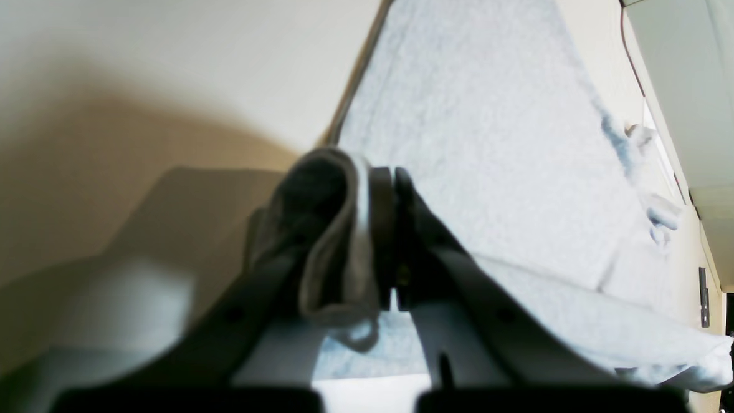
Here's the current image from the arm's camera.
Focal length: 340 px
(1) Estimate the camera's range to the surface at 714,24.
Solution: It's roughly 18.8 inches from the lens.
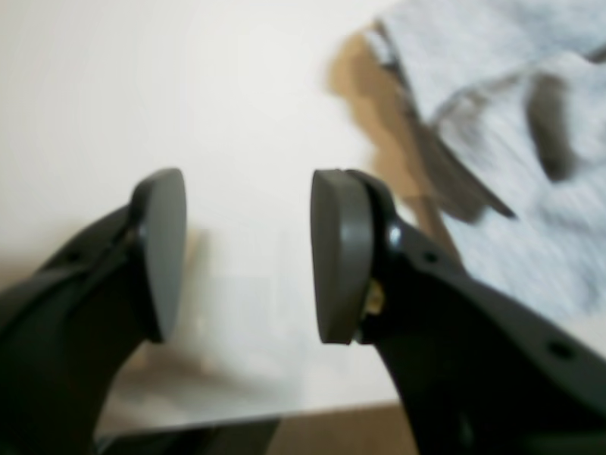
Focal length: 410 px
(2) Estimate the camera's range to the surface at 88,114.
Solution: It's roughly 8.5 inches from the lens.
